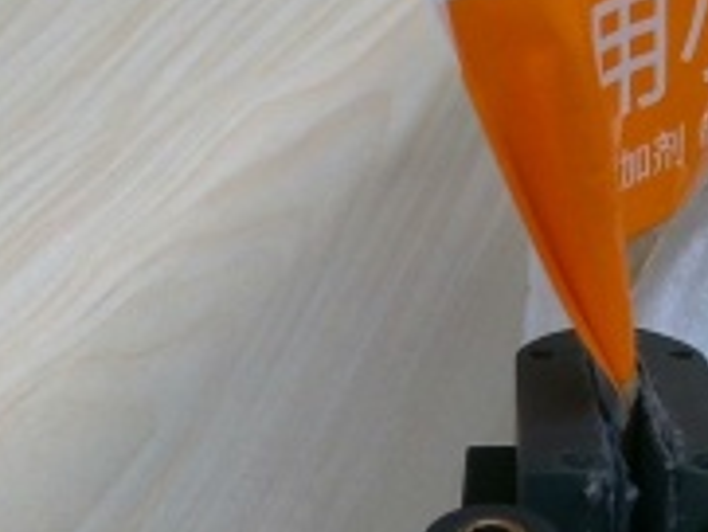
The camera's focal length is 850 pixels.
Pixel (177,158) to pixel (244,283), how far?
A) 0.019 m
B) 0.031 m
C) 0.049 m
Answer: C) 0.049 m
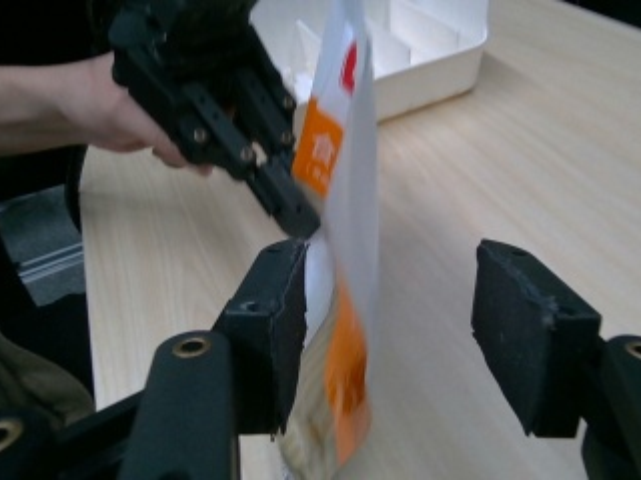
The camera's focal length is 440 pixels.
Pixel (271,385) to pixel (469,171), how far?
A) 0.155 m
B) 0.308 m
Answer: B) 0.308 m
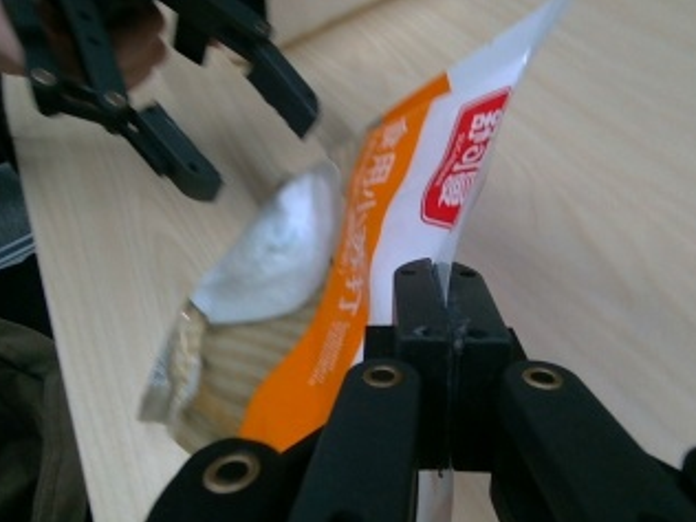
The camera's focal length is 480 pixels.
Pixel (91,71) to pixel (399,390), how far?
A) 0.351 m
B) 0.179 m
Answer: B) 0.179 m
